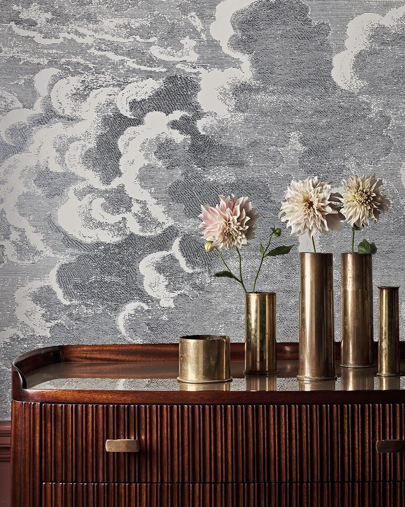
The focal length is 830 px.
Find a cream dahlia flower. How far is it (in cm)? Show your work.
Pixel: (311, 208)
Edges: (285, 197), (341, 219)
Size in the image = √((341 - 285)² + (219 - 197)²) = 60 px
Real size ≈ 13.2 cm
Depth = focal length · real size / size in the image = 830 · 13.2 / 60 = 182.6 cm
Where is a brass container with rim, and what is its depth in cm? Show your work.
Pixel: (316, 317)
Edges: (316, 253), (316, 379)
Size in the image = 379 - 253 = 126 px
Real size ≈ 27.3 cm
Depth = focal length · real size / size in the image = 830 · 27.3 / 126 = 179.8 cm
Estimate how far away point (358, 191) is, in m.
1.836
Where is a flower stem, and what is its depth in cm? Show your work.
Pixel: (262, 260)
Edges: (253, 291), (272, 232)
Size in the image = √((272 - 253)² + (291 - 232)²) = 62 px
Real size ≈ 15.0 cm
Depth = focal length · real size / size in the image = 830 · 15.0 / 62 = 200.8 cm
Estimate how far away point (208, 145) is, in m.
2.263
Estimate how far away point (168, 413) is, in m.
1.667
